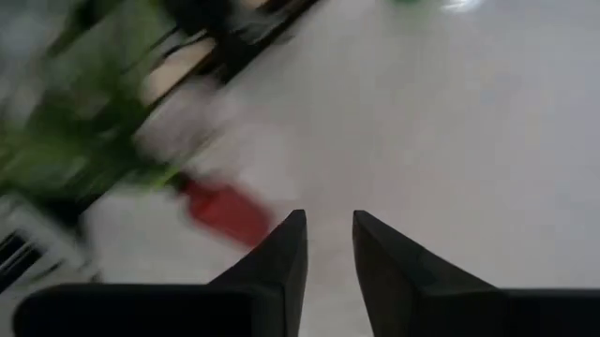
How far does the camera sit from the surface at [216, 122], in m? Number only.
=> 0.471
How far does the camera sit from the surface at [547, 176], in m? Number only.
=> 0.281
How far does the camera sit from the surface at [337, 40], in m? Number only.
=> 0.455
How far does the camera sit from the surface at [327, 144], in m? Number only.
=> 0.381
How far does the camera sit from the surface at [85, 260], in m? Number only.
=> 0.426
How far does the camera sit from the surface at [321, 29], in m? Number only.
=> 0.478
